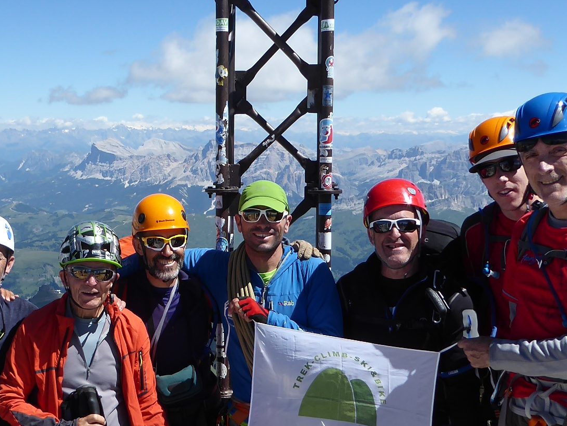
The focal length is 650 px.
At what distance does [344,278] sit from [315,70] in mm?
5101

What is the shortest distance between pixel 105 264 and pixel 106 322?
61 cm

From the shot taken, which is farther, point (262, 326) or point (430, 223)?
point (430, 223)

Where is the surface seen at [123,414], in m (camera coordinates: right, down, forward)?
(-1.50, 1.89, 5.84)

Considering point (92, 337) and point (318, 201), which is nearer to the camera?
point (92, 337)

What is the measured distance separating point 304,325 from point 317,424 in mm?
899

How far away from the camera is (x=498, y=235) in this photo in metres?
6.34

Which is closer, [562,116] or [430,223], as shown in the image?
[562,116]

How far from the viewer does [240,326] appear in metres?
6.18

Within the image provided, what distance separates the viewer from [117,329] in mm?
5883

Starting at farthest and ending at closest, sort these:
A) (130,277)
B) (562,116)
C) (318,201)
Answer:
(318,201)
(130,277)
(562,116)

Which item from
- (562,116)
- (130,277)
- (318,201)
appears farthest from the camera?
(318,201)

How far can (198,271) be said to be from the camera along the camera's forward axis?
6.94m

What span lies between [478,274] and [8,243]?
177 inches

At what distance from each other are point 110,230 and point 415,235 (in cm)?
279

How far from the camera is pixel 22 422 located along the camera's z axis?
537 centimetres

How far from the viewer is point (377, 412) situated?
231 inches

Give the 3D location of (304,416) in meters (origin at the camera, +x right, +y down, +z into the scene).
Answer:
(0.17, 1.86, 5.88)

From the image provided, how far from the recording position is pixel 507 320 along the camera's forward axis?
19.3 ft

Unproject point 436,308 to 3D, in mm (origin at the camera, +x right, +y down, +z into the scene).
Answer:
(1333, 871, 6044)

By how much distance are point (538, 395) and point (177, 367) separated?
129 inches

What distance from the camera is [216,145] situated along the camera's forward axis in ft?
34.8

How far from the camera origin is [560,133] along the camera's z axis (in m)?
5.26
